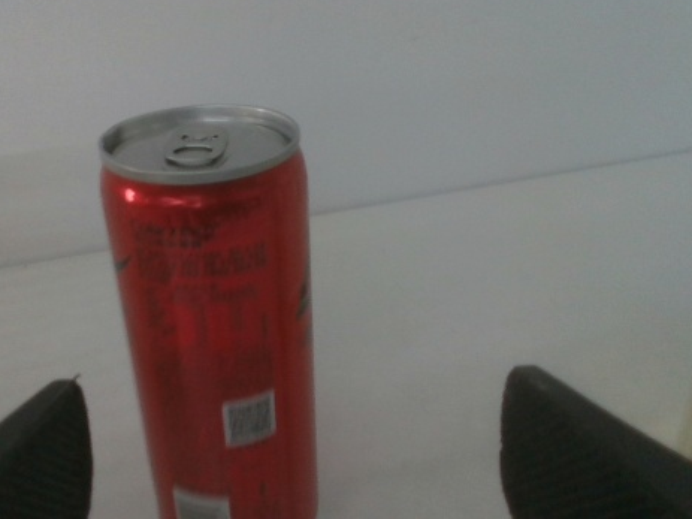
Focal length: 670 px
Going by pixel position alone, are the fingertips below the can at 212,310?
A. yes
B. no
A. yes
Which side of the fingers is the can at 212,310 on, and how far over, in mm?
19 millimeters to the left
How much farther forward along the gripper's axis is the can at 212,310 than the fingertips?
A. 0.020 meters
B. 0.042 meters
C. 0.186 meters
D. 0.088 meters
B. 0.042 meters
